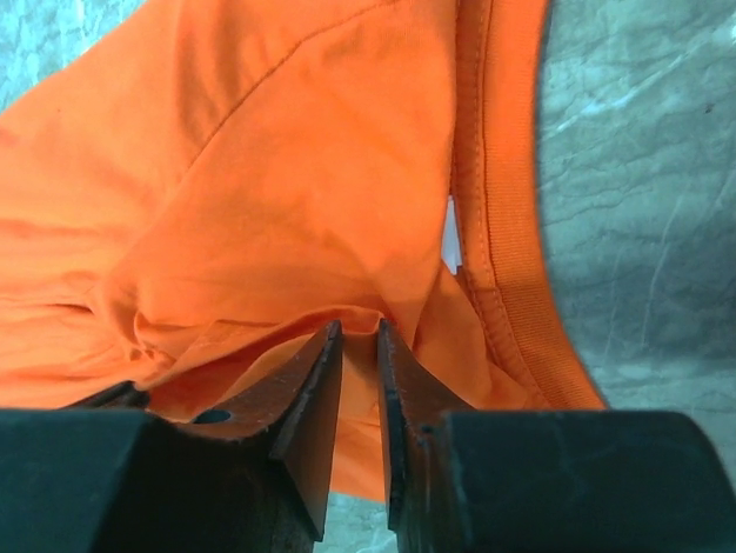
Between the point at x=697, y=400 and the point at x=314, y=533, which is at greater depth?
point at x=697, y=400
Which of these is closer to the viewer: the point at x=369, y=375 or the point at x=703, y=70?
point at x=703, y=70
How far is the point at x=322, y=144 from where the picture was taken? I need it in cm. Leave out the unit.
16.5
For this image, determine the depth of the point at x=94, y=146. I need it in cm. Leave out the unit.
21.0
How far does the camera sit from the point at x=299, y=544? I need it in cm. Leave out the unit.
9.0
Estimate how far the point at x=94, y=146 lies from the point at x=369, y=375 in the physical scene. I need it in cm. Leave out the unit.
16.2
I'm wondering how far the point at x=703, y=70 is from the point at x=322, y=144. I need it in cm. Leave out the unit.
11.5
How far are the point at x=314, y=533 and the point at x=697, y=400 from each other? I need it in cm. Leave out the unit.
12.8
